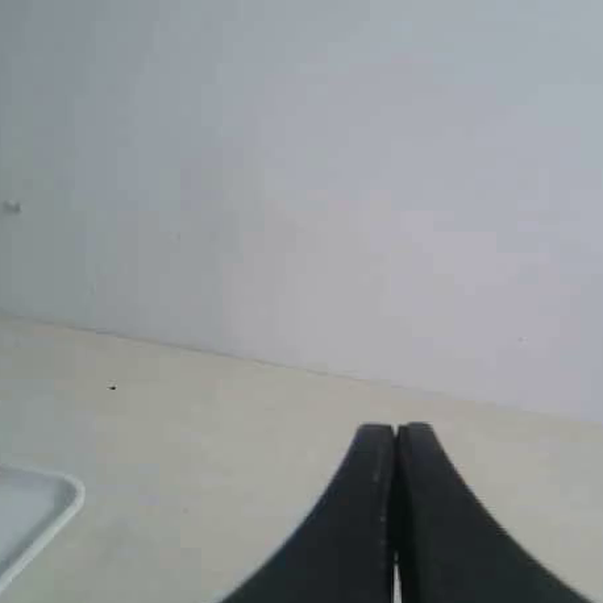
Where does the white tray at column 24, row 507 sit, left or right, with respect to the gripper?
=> Looks like left.
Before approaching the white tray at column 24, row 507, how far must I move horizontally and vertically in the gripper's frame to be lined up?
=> You'd move 235 mm left and 206 mm down.
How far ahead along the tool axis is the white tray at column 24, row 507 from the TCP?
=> The white tray at column 24, row 507 is 251 mm ahead.
